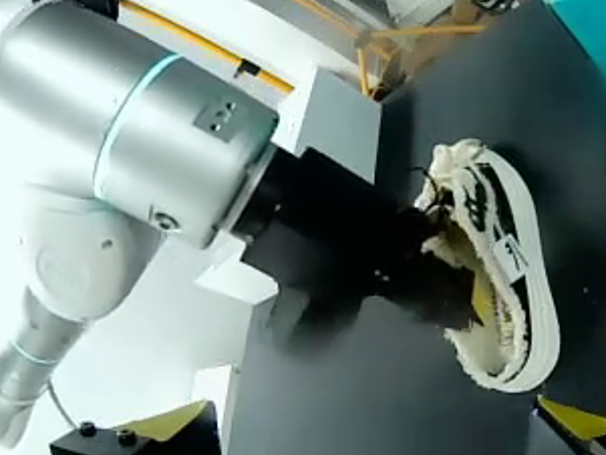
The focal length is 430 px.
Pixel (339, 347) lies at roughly 55.2 centimeters from the camera.
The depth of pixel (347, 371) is 51.3 centimeters.
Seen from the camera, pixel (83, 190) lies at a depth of 22.2 centimeters.
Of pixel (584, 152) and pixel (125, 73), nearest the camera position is pixel (125, 73).
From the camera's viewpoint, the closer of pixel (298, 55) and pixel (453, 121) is pixel (453, 121).
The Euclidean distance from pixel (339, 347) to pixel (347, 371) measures 4.5 centimeters.
